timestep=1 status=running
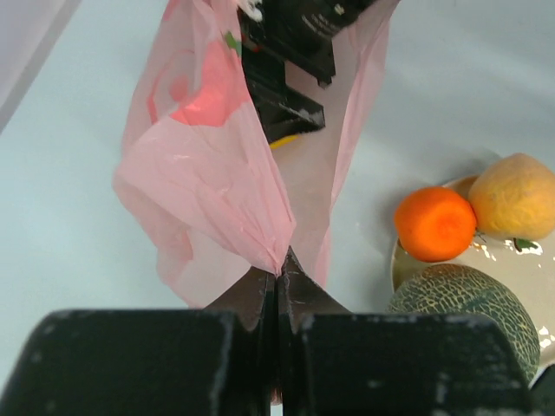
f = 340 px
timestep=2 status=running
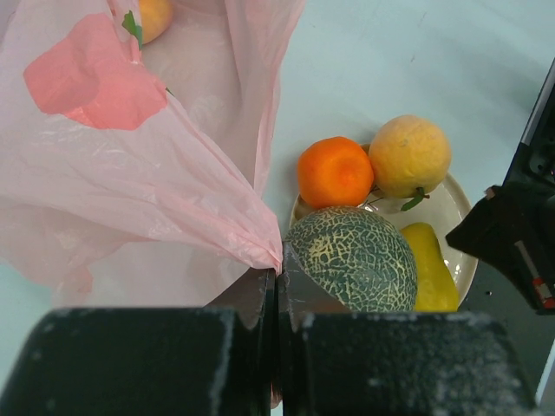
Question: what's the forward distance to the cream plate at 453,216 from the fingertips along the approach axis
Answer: The cream plate at 453,216 is 15.4 centimetres ahead.

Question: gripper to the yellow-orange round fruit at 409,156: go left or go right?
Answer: That's right.

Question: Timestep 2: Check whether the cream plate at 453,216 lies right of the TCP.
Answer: Yes

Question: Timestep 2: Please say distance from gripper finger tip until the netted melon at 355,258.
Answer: Something like 10.6 centimetres.

